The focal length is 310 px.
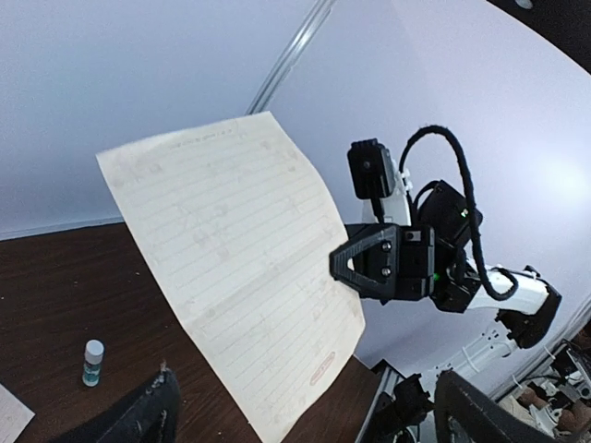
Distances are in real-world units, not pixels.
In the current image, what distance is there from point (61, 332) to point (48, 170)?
29.9cm

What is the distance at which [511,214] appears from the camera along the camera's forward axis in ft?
1.994

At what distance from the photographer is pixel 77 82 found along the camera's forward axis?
38.9 cm

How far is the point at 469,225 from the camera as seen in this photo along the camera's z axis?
1.027ft

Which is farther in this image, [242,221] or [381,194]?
[381,194]

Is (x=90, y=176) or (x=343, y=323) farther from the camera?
(x=90, y=176)

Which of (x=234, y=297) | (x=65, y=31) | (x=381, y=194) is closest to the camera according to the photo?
(x=234, y=297)

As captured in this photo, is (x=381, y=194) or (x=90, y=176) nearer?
(x=381, y=194)

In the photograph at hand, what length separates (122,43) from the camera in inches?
16.20

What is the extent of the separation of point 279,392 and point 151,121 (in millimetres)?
618

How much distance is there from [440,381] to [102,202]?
72.9cm

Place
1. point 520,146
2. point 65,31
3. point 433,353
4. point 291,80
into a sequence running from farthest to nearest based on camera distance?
point 291,80 → point 433,353 → point 520,146 → point 65,31

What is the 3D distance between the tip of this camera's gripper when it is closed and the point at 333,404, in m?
0.565

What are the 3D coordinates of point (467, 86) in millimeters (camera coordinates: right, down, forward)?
(386, -340, 610)

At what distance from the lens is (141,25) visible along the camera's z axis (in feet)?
1.362

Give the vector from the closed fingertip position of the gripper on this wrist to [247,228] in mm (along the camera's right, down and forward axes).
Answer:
(-31, -54, 70)

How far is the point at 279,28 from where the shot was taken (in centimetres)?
68.4

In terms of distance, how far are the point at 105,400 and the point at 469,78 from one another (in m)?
0.935

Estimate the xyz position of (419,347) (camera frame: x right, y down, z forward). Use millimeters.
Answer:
(306, 307, 743)

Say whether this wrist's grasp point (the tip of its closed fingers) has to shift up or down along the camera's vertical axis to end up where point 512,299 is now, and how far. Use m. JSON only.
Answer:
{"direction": "down", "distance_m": 0.048}

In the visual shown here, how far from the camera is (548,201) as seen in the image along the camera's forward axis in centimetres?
56.2

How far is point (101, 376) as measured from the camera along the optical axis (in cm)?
35.4

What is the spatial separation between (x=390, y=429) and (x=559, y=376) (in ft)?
1.582

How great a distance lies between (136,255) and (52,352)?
30.2cm

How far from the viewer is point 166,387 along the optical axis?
0.278 ft

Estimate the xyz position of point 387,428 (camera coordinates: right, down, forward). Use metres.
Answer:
(0.173, 0.409, 0.540)

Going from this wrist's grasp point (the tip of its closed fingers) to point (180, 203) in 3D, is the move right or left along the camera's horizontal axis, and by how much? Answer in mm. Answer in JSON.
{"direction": "left", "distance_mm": 58}
